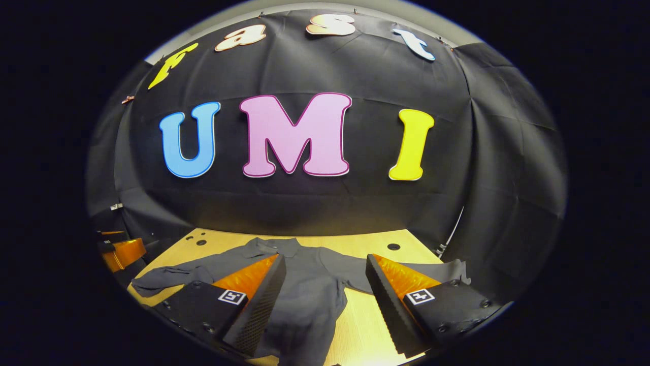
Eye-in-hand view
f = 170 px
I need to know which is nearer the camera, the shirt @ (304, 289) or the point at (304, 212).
the shirt @ (304, 289)
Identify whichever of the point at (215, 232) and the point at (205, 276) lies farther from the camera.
the point at (215, 232)
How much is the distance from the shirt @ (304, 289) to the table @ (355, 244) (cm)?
~31.0cm
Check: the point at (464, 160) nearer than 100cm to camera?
yes
